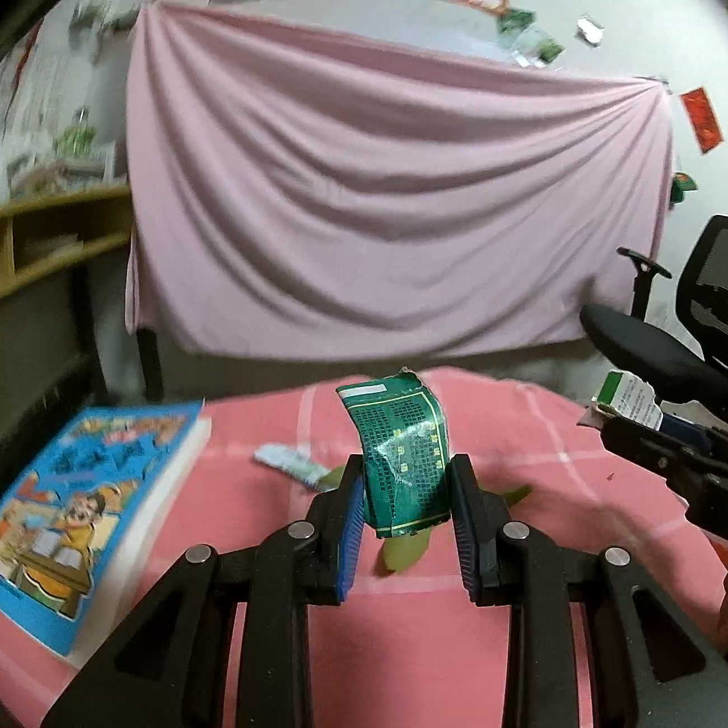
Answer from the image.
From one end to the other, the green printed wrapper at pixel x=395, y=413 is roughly 0.055 meters.
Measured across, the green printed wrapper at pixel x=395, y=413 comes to 0.029 meters.
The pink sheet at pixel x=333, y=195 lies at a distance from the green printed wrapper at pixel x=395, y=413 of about 0.867 meters.
